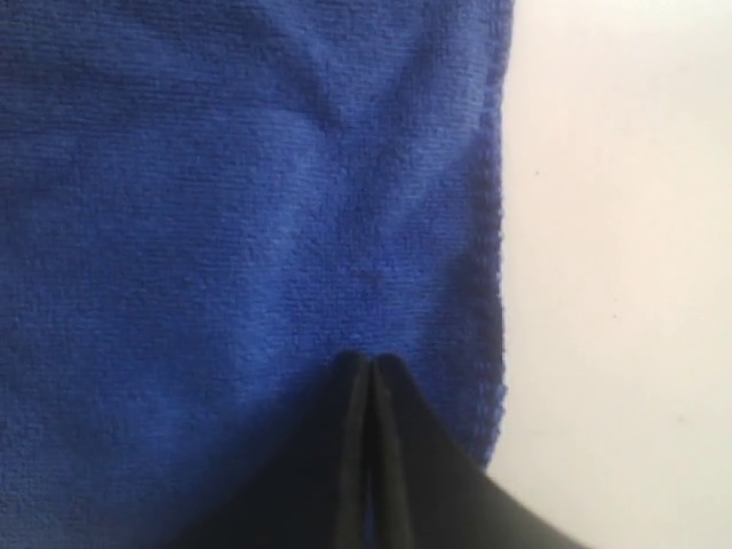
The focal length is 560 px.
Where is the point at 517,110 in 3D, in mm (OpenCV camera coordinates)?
(33, -30, 121)

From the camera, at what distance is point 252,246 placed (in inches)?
4.31

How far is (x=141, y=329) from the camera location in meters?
0.11

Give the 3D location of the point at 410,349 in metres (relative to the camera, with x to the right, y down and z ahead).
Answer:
(0.010, 0.021, 0.120)

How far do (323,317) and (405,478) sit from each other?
0.05 m

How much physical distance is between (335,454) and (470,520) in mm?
22

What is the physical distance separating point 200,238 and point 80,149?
0.03 m

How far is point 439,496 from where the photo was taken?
0.07 meters

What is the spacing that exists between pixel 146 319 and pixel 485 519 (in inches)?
2.83

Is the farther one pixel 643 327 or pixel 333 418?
pixel 643 327

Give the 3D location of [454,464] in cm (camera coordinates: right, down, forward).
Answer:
(1.2, 2.9, 7.8)

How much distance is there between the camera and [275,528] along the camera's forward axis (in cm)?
6.1

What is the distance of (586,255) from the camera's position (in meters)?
0.13

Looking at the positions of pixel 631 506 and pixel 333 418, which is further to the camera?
pixel 631 506

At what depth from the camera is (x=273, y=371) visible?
0.11m

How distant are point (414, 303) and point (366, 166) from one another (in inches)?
1.21

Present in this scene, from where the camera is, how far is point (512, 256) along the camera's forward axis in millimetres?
125

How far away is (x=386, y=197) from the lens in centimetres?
11.5

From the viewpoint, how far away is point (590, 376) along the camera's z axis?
0.431 ft

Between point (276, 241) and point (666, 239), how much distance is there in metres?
0.09
